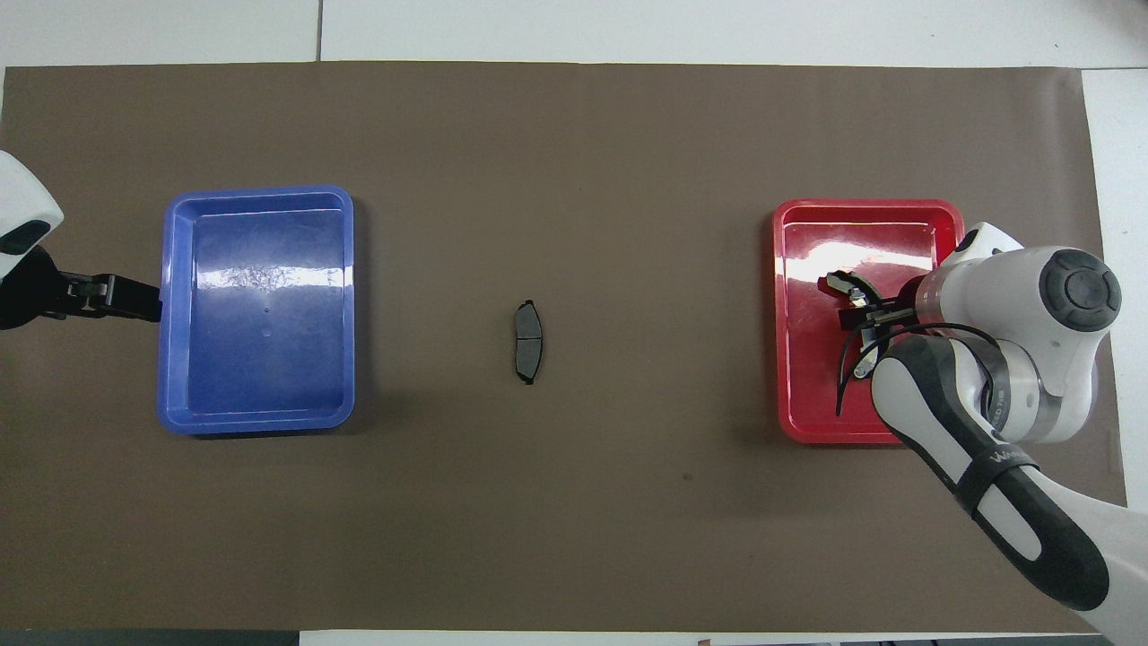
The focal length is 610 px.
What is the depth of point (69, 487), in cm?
83.7
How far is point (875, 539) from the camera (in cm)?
82.0
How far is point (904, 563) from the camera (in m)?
0.817
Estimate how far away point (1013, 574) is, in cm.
81.4
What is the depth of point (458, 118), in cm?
89.1
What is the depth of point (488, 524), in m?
0.827
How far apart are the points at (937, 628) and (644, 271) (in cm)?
61.3
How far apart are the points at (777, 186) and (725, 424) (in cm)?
34.8
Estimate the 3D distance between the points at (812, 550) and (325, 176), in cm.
85.1
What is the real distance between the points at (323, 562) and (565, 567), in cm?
32.2
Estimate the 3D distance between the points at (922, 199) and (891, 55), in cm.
22.9
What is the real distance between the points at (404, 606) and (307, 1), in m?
0.882
